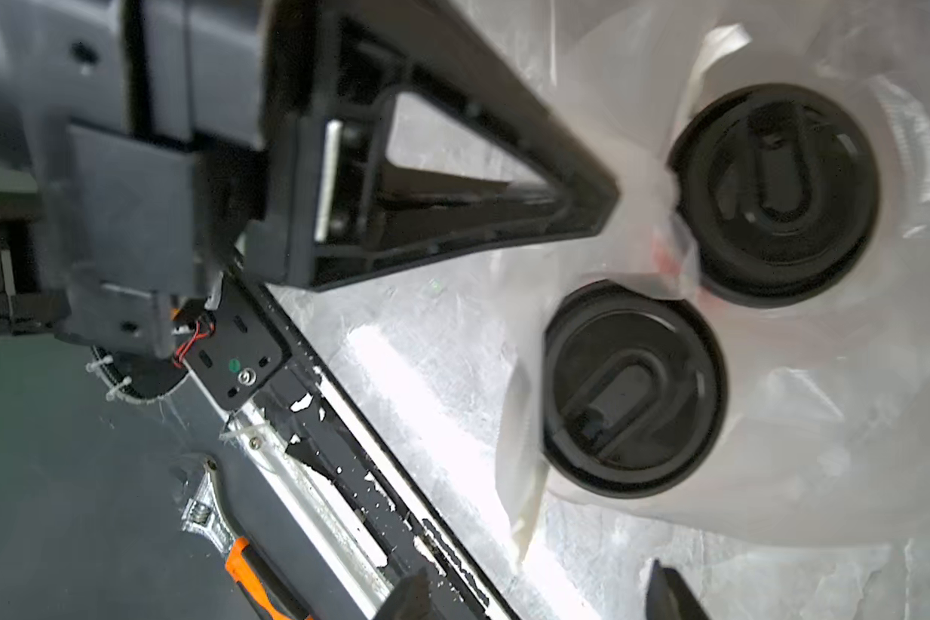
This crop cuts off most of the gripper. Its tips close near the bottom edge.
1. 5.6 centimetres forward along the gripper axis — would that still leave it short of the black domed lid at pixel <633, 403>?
Yes
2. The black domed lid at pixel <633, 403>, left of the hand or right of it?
From what I can see, right.
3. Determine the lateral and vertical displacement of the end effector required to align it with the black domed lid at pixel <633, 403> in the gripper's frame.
You'd move 4.2 centimetres right and 3.8 centimetres down.
